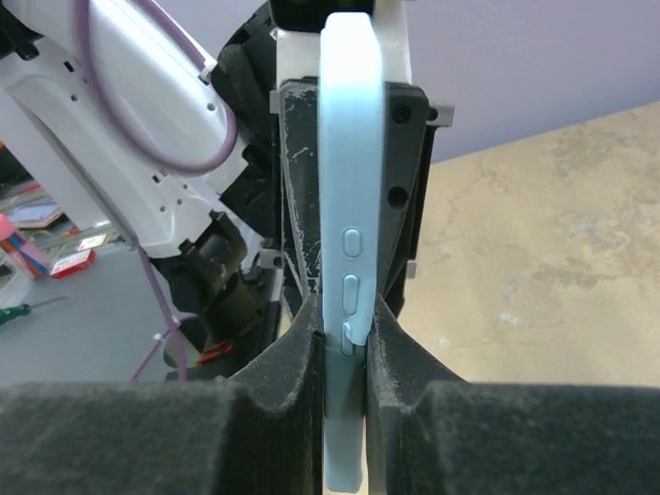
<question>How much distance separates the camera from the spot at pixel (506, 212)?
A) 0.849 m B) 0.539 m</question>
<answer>B</answer>
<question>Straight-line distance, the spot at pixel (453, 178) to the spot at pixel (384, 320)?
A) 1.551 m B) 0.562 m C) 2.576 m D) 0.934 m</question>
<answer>B</answer>
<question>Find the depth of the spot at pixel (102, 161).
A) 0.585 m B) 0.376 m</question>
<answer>B</answer>
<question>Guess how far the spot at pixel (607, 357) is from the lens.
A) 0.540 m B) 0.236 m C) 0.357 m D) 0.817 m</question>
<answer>C</answer>
